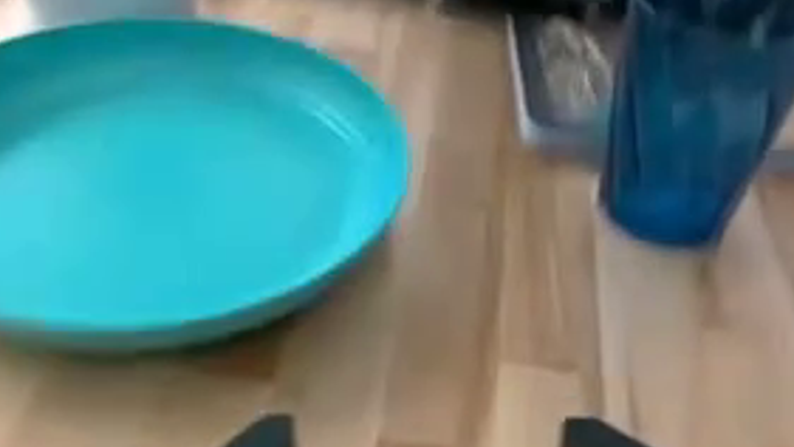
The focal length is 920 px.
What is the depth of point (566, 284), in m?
0.414
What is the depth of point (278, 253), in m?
0.412
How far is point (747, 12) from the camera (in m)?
0.416
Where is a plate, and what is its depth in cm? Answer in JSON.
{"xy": [131, 182], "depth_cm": 44.4}
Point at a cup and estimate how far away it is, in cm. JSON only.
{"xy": [702, 100], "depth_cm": 39.3}
